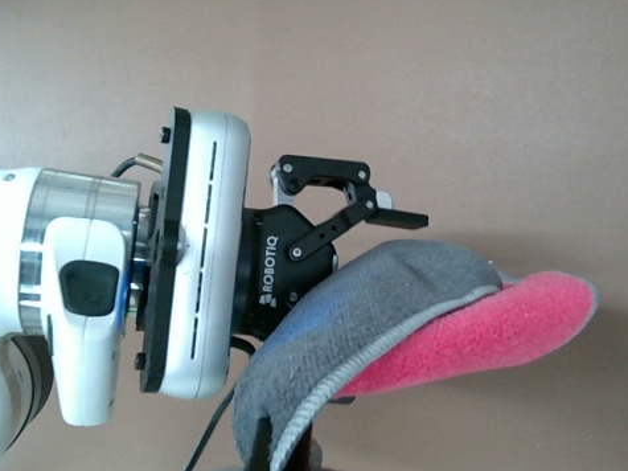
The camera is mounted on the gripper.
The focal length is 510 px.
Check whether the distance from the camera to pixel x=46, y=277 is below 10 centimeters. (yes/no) No.
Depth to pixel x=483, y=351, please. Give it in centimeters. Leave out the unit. 17.7
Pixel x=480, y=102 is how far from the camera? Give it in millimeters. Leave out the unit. 518
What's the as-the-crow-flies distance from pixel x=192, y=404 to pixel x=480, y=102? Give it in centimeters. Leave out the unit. 57.2
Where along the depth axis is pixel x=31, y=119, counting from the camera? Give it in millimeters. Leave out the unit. 930
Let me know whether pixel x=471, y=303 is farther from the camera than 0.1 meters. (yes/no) Yes.
